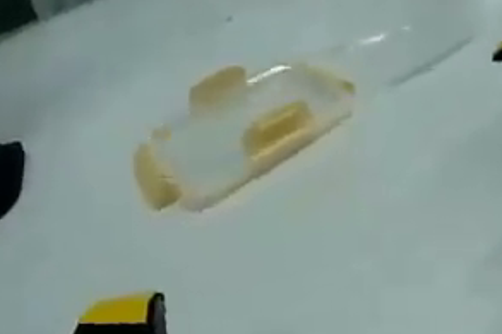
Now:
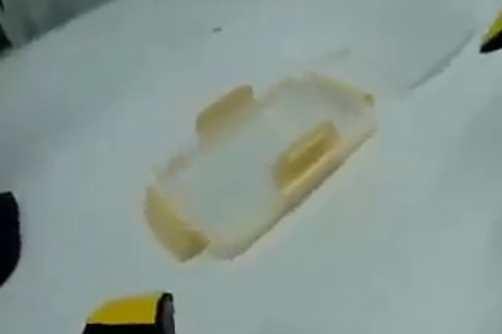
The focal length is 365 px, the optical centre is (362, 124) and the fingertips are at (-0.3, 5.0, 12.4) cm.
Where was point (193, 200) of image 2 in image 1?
[177, 159]
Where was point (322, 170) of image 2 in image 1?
[294, 143]
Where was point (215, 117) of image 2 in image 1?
[207, 91]
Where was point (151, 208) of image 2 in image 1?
[140, 162]
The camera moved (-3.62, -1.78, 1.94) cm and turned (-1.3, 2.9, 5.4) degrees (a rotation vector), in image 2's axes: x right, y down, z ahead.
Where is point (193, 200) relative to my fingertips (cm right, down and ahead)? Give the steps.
Same point in image 1: (177, 159)
Lens distortion: too large to triangulate
Estimated depth ≈ 23.8 cm
Right of the camera ≈ -12.1 cm
Down from the camera ≈ 5.4 cm
From the fingertips = (right, down, depth) - fingertips = (-12.1, 5.4, 23.8) - (-0.3, 5.0, 12.4) = (-11.8, 0.4, 11.4) cm
Between the fingers? no
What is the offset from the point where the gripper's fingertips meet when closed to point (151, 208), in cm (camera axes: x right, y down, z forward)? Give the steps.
Same point in image 1: (140, 162)
Lens distortion: too large to triangulate
Estimated depth ≈ 22.4 cm
Right of the camera ≈ -15.0 cm
Down from the camera ≈ 5.9 cm
From the fingertips = (right, down, depth) - fingertips = (-15.0, 5.9, 22.4) - (-0.3, 5.0, 12.4) = (-14.7, 0.9, 10.0) cm
Between the fingers? no
